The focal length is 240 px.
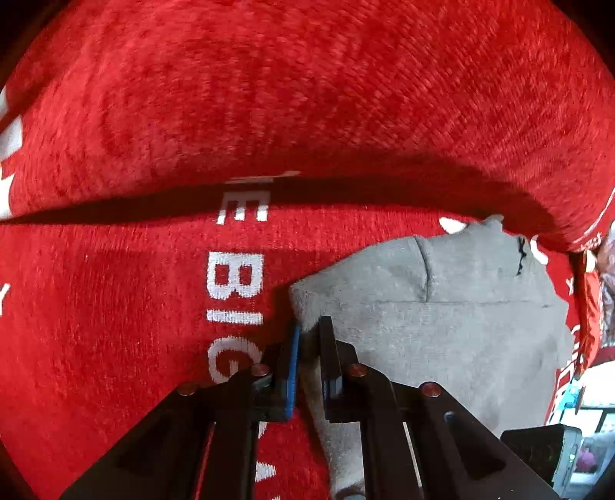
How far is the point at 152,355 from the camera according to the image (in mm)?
125

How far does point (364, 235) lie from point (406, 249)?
31mm

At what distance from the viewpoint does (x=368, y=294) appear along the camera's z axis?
13.5cm

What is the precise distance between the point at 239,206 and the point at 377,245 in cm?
9.7

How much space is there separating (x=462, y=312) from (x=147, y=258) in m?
0.23

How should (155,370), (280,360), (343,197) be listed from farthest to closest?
(343,197), (155,370), (280,360)

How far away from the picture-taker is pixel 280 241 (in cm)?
15.4

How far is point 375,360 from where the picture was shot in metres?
0.12

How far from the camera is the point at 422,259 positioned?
146 mm

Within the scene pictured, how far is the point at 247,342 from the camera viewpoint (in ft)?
0.44

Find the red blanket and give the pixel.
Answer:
(269, 96)

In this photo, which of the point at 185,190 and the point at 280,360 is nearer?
the point at 280,360

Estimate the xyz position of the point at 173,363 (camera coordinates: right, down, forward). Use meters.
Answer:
(-0.086, 0.067, 0.125)

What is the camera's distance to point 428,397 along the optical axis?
0.06m

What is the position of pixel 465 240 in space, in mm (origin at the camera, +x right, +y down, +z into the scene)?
(129, -15, 162)

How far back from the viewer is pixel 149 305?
0.13 m

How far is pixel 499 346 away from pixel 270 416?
18.0 cm

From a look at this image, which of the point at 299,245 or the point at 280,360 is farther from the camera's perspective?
the point at 299,245

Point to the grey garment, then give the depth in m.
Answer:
(442, 307), 0.138 m
